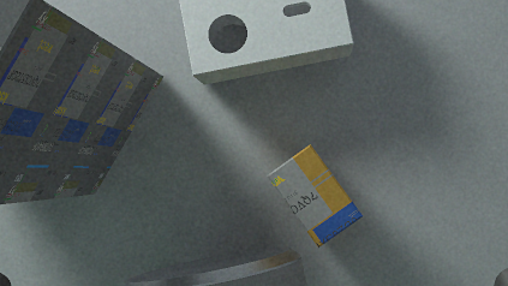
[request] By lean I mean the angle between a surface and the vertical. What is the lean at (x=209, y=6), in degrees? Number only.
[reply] 90
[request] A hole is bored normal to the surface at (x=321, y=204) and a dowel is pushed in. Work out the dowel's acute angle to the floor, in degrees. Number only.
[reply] 90
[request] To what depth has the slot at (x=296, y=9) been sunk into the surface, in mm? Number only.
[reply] 7
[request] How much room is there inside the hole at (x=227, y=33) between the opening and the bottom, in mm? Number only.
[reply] 27
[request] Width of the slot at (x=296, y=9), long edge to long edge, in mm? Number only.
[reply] 6
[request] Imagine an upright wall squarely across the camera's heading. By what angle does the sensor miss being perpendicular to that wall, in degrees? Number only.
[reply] 4
